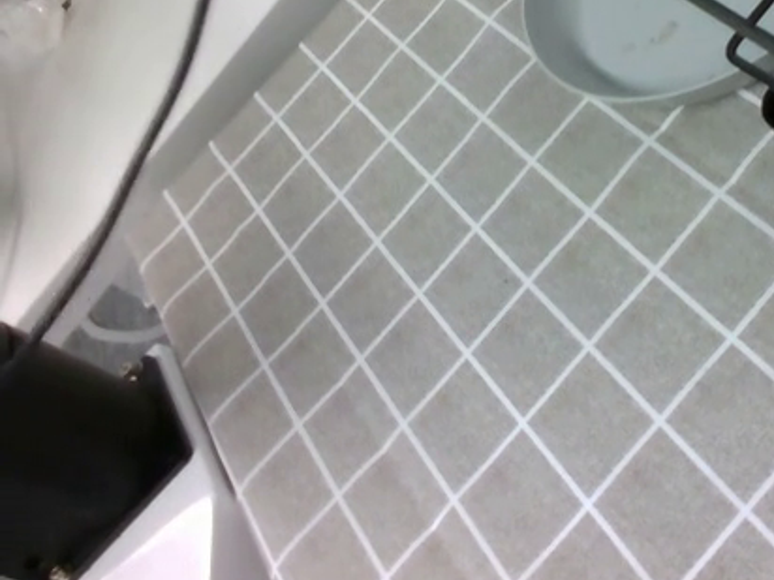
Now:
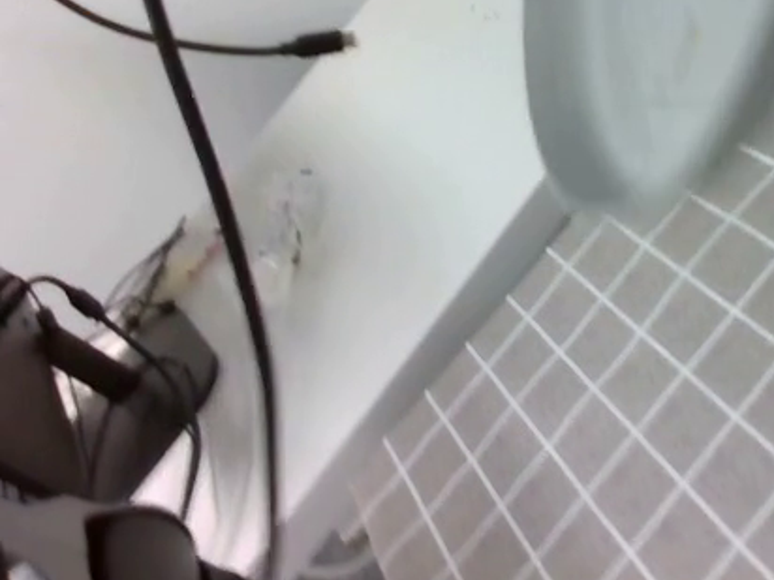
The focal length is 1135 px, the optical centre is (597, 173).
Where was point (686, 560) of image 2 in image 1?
[475, 300]
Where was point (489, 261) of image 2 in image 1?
[281, 6]
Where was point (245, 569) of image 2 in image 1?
[16, 320]
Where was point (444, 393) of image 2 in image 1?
[230, 144]
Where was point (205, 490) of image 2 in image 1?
out of view
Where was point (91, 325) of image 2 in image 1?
out of view
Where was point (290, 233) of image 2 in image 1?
out of view
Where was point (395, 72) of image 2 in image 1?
out of view
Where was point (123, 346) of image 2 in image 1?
out of view
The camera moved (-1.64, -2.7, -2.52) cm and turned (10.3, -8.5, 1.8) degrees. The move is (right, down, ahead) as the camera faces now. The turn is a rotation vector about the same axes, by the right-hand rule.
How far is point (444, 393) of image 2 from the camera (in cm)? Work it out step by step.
In image 1: (230, 144)
Lens distortion: small
With the camera's turn undone = (230, 144) rotated by (-10.3, 8.5, -1.8) degrees = (408, 356)
Shift in y = 356 - 393 = -37 px
Pixels from centre = 356 - 173 = 183 px
Depth = (focal length * move down - pixels from centre * move ahead) / shift = (1135 * (-2.7) - 183 * (-2.52)) / (-37) = (-3064.5 - (-461.16)) / (-37) = -2603.34 / (-37) = 70.4 cm
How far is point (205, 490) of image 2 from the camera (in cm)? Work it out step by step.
In image 1: out of view, so can't triangulate
Depth ~ 81.5 cm
